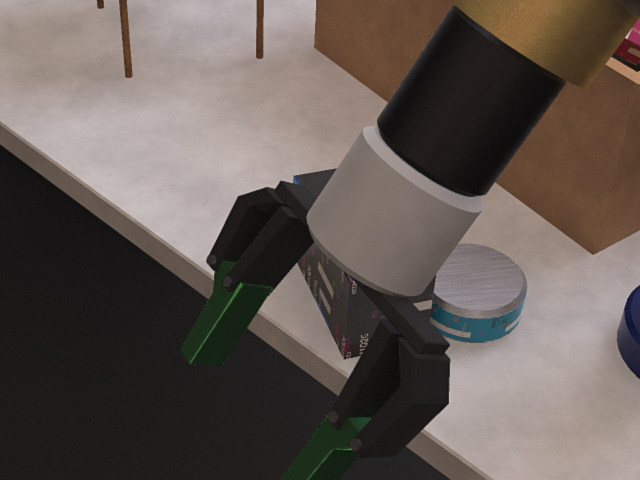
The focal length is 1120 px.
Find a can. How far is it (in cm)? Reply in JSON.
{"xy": [478, 295], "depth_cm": 85.3}
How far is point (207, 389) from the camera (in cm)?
192.2
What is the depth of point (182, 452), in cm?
181.6
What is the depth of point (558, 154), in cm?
93.8
